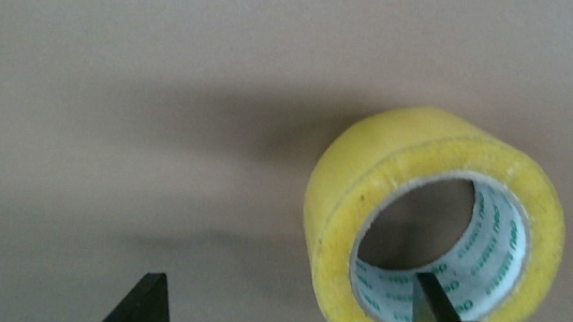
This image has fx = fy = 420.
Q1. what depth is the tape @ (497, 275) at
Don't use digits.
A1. Nineteen centimetres

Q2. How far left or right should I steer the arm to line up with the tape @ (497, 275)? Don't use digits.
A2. Nine centimetres to the right

